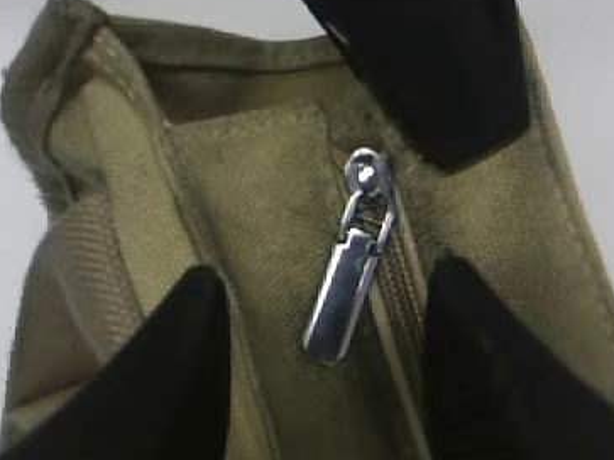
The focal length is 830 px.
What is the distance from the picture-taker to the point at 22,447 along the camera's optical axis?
7.9cm

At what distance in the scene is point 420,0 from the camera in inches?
5.21

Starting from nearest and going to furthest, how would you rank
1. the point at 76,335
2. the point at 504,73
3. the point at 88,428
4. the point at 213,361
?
the point at 88,428 < the point at 213,361 < the point at 504,73 < the point at 76,335

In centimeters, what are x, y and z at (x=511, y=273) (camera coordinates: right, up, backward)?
(3.8, -0.8, -15.3)

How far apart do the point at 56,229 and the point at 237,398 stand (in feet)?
0.17

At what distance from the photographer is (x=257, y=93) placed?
0.18 metres

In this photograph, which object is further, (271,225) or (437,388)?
(271,225)

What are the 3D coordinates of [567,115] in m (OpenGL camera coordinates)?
(0.125, 0.055, -0.391)

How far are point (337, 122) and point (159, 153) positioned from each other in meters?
0.03

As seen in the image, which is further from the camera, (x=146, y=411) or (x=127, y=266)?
(x=127, y=266)

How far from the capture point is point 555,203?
152mm

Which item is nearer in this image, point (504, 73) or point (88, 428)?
point (88, 428)

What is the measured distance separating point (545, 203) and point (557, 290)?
16 mm

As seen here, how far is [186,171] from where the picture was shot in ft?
0.50

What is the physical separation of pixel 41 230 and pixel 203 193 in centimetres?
20.7

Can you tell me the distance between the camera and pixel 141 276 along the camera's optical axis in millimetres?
156

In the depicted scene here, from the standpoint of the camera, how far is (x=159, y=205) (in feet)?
0.50

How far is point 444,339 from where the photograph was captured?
10.7cm

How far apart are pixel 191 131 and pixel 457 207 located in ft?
0.17

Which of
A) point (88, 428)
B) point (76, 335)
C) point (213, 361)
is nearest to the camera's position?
point (88, 428)

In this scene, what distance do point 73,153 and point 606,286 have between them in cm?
10.4

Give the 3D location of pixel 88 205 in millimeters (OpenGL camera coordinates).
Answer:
(-42, 5, -161)

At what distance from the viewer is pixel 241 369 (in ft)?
0.49
